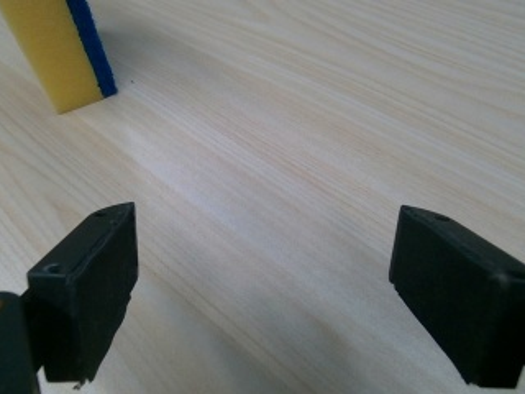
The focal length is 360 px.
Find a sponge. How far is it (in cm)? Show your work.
Location: (51, 23)
Edge pixels: (29, 60), (93, 28)
Size in pixels = sqrt((93 - 29)**2 + (60 - 28)**2) = 72 px
Physical size ~ 3.2 cm
Distance from the camera = focal length * physical size / size in pixels = 360 * 3.2 / 72 = 16.0 cm
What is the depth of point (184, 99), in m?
0.189
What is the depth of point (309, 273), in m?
0.137
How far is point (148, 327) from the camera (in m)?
0.127
